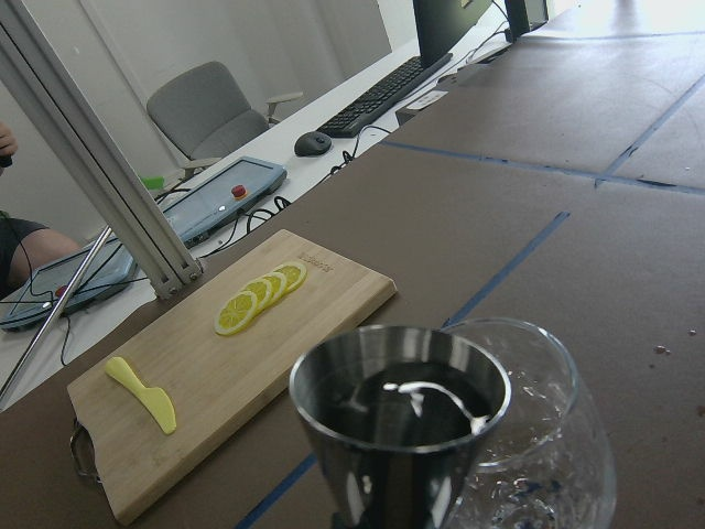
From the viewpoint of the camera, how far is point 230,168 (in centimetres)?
127.2

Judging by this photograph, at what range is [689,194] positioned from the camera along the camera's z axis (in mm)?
504

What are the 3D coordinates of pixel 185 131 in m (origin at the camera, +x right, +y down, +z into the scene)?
(-0.676, -0.548, 2.070)

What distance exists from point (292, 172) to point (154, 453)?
83.0cm

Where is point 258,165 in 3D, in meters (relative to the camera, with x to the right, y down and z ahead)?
(-0.226, -0.243, 1.225)

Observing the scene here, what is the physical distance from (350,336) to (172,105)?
2091mm

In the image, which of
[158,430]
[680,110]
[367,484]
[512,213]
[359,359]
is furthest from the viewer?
[680,110]

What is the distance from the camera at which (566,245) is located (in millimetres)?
510

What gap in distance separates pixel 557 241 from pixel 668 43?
0.50 metres

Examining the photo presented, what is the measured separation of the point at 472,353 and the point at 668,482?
23.0cm

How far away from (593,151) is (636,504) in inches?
17.36

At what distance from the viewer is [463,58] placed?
1149 millimetres

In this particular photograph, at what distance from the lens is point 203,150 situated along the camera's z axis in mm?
2110

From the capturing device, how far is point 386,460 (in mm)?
140

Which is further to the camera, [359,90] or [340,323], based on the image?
[359,90]

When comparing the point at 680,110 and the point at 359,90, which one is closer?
the point at 680,110

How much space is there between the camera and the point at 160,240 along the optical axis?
67.2cm

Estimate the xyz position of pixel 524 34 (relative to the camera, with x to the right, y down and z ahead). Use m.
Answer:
(0.353, -0.479, 1.052)

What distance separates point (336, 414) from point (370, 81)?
58.68 inches

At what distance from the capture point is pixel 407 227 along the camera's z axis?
2.098ft

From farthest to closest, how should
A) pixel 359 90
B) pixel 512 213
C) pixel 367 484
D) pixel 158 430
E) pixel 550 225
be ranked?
1. pixel 359 90
2. pixel 512 213
3. pixel 550 225
4. pixel 158 430
5. pixel 367 484

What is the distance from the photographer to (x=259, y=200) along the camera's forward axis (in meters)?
1.11

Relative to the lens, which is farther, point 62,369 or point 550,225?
point 62,369
